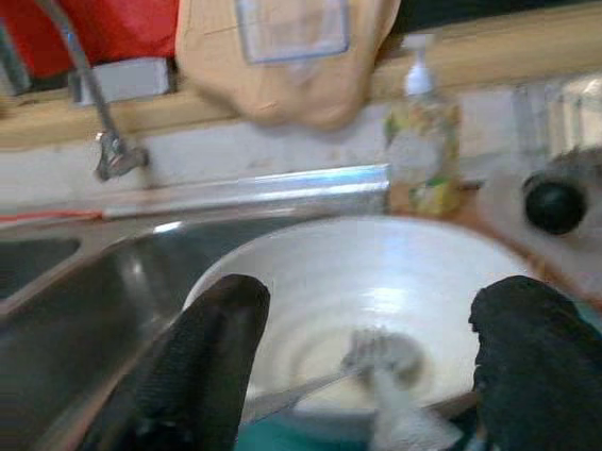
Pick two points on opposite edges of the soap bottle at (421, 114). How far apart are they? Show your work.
Physical size: about 18.2 cm
Edges: (421, 34), (423, 215)
Size in pixels = sqrt((423 - 421)^2 + (215 - 34)^2) = 181 px
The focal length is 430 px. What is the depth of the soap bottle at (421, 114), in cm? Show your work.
Depth = focal length * physical size / size in pixels = 430 * 18.2 / 181 = 43.2 cm
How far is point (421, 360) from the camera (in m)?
0.23
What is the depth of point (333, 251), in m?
0.27
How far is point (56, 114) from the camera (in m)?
0.67
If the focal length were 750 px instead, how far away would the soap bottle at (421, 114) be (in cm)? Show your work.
Depth = focal length * physical size / size in pixels = 750 * 18.2 / 181 = 75.4 cm
